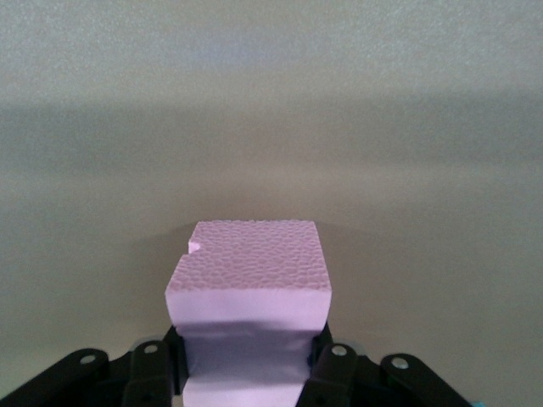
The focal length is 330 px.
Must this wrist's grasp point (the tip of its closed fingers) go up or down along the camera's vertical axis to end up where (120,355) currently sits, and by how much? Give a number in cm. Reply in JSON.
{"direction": "down", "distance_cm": 3.0}

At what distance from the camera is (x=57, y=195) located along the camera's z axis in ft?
0.53

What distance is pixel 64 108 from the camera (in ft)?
0.48

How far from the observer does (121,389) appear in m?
0.10

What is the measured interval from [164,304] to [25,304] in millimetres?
80

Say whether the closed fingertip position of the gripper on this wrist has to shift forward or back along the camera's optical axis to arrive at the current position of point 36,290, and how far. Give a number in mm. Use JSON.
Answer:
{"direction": "forward", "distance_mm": 19}

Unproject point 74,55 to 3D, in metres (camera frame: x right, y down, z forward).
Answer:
(-0.084, -0.064, 0.138)

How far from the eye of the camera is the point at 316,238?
15.2cm

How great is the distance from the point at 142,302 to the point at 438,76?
18.9 centimetres

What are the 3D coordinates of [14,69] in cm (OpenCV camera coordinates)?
(-11.1, -5.9, 14.0)

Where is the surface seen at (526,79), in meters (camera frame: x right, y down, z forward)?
(0.110, -0.056, 0.142)

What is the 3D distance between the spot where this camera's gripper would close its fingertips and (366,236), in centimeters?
7.5

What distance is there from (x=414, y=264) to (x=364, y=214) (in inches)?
1.69

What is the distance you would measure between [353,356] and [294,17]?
0.13 meters

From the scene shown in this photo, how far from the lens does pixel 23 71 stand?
14.0 cm

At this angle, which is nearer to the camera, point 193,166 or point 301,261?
point 301,261

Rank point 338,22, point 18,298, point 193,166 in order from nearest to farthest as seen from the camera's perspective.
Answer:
point 338,22
point 193,166
point 18,298

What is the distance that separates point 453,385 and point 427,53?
203 mm

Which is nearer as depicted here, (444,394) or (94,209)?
(444,394)

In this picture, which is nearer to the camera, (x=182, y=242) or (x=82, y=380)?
(x=82, y=380)

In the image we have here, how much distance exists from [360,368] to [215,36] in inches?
5.46

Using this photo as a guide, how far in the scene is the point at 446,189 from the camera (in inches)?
6.33

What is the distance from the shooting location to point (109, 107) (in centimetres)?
14.6

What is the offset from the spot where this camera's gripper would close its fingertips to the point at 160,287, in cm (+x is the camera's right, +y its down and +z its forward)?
(-5.3, -1.7, 1.9)

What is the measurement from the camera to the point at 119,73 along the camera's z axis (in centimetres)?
14.0

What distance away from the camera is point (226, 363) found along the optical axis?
0.428 ft

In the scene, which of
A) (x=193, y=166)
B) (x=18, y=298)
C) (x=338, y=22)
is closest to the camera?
(x=338, y=22)
